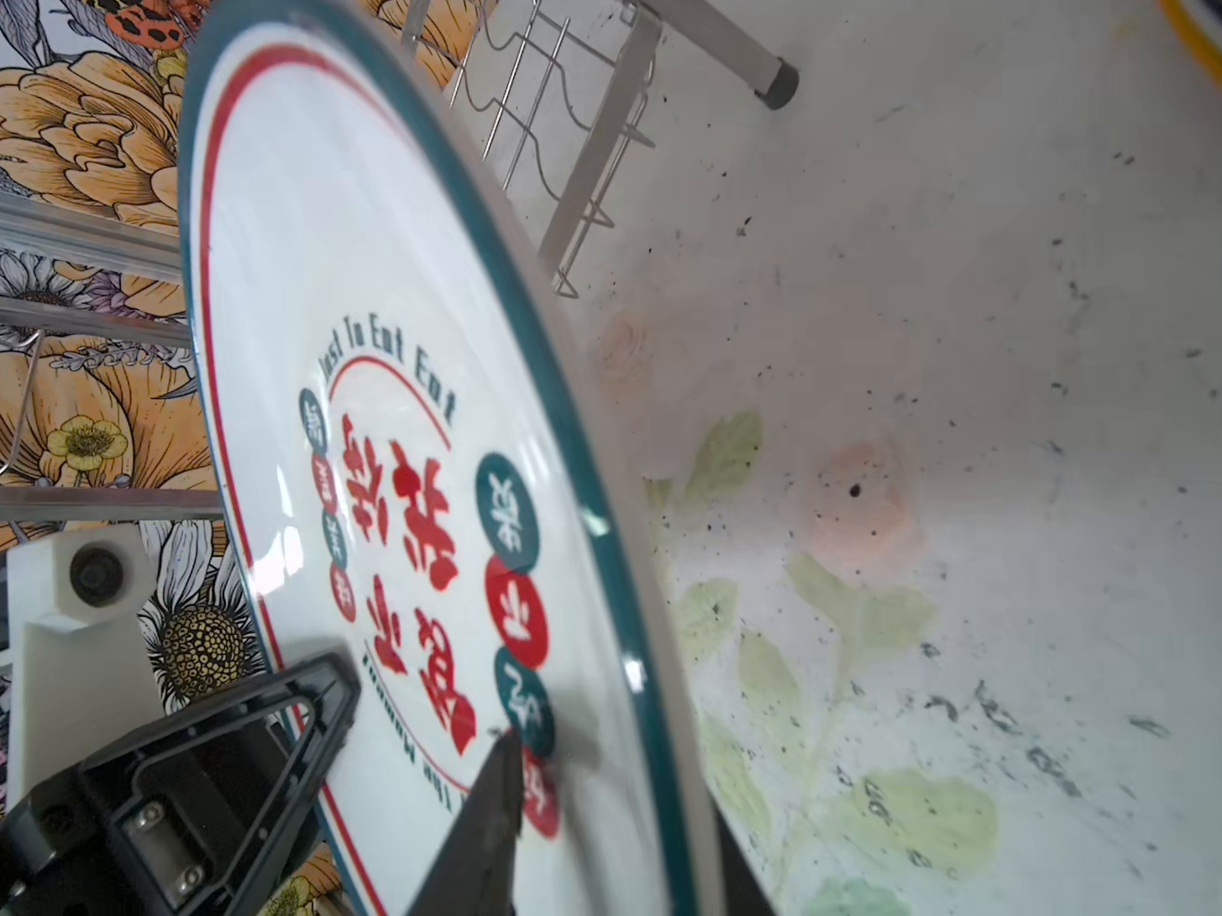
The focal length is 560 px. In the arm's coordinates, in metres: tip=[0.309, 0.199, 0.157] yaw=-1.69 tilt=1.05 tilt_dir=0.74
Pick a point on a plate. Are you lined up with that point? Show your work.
Plate: pixel (434, 526)
Where the gripper would land if lowered vertically: (935, 646)
Offset right in the image ≈ -0.018 m
Offset up in the image ≈ 0.037 m
Image right, in the arm's axes = (cos(yaw), sin(yaw)) = (cos(-1.69), sin(-1.69)) = (-0.119, -0.993)
Image up, in the arm's axes = (-sin(yaw), cos(yaw)) = (0.993, -0.119)
Move = offset right × image right + offset up × image up = -0.018 × (-0.119, -0.993) + 0.037 × (0.993, -0.119) = (0.039, 0.013) m
Goal = tip + move = (0.309, 0.199) + (0.039, 0.013) = (0.348, 0.212) m
Distance to move = √(0.039² + 0.013²) = 0.041 m
Lined up (within 0.02 m)? 0.041 ≥ 0.02, so no
